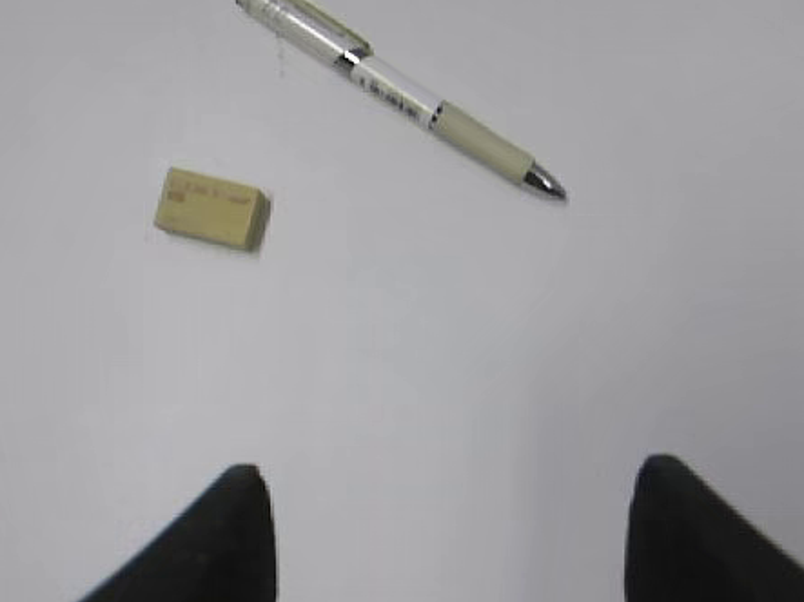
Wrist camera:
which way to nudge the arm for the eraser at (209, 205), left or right Left.
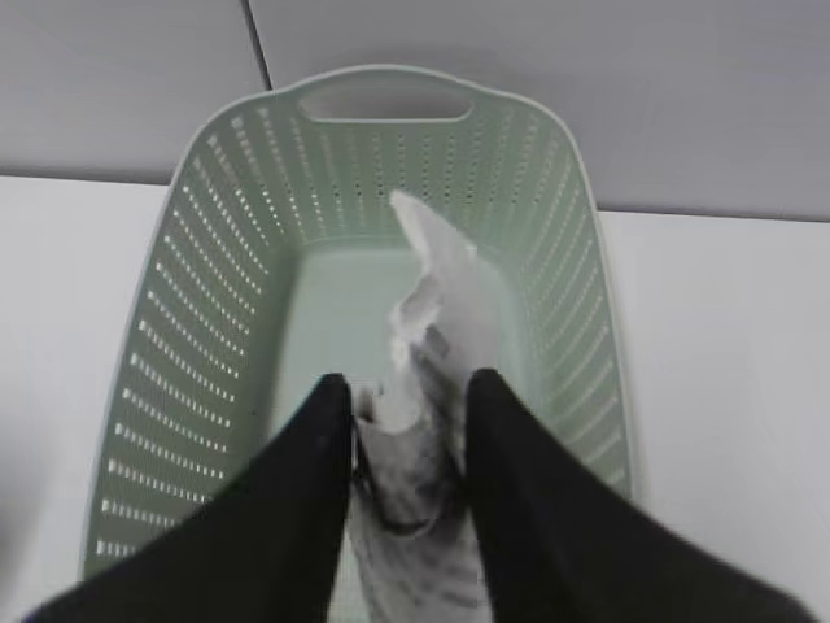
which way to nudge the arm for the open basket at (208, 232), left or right Left.
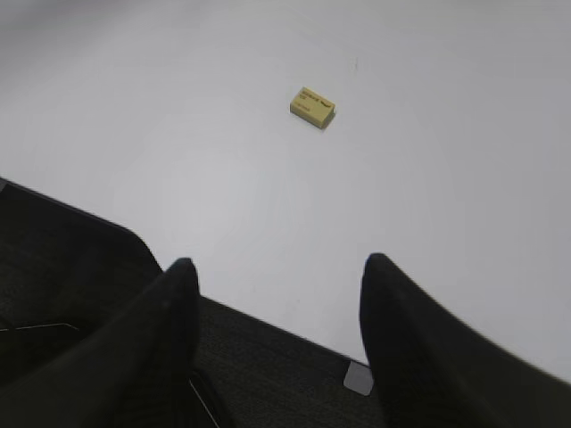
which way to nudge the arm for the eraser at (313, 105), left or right Right.
